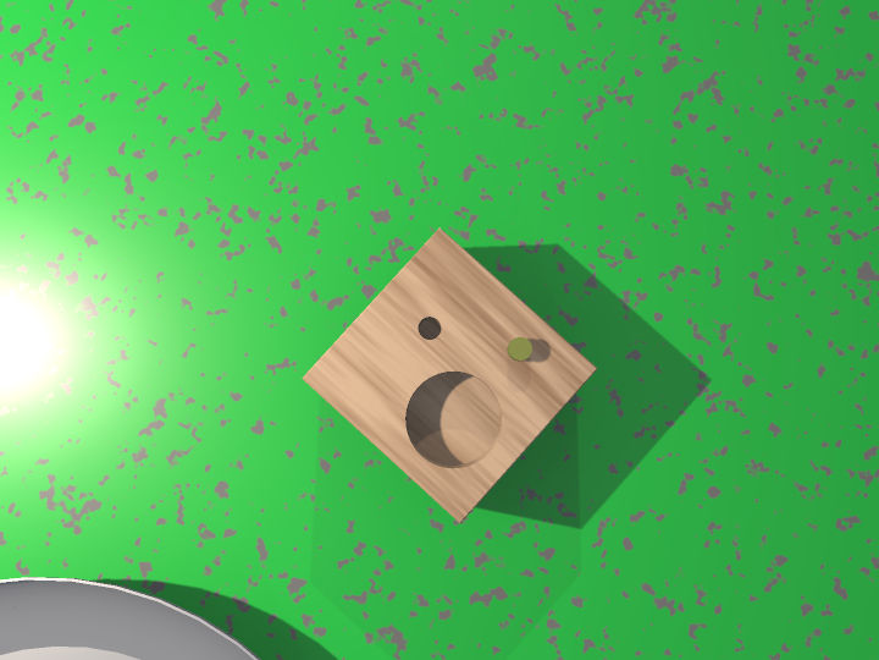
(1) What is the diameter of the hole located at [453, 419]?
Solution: 3.6 cm.
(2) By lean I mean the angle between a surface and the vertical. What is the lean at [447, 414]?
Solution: 90°.
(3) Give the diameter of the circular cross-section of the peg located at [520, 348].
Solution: 0.9 cm.
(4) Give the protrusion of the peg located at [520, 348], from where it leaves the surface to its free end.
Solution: 0.6 cm.
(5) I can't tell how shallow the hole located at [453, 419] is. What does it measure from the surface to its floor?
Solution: 1.2 cm.
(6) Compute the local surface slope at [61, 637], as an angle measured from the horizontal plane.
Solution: 19°.
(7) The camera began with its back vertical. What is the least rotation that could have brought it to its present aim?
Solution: 86°.
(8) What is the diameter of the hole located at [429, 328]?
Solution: 0.9 cm.
